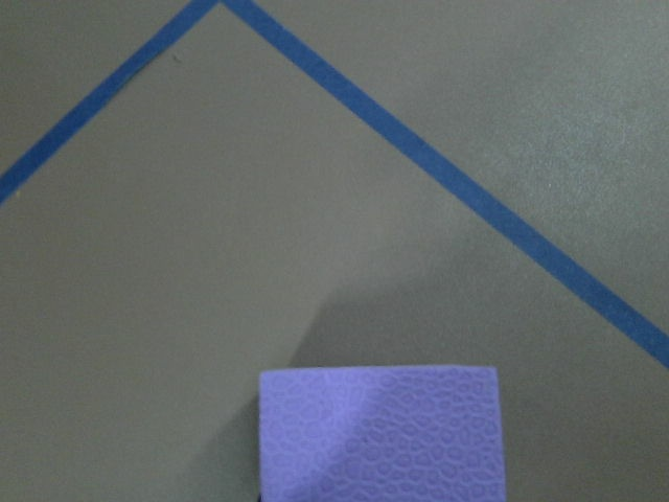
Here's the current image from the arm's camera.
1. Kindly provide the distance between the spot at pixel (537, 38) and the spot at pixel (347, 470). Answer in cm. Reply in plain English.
I get 20 centimeters.
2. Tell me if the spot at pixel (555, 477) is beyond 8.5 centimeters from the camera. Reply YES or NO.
YES
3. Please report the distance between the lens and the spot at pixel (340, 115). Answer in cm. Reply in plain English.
Looks like 22 centimeters.
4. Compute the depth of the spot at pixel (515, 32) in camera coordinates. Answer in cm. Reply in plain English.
Close to 22 centimeters.
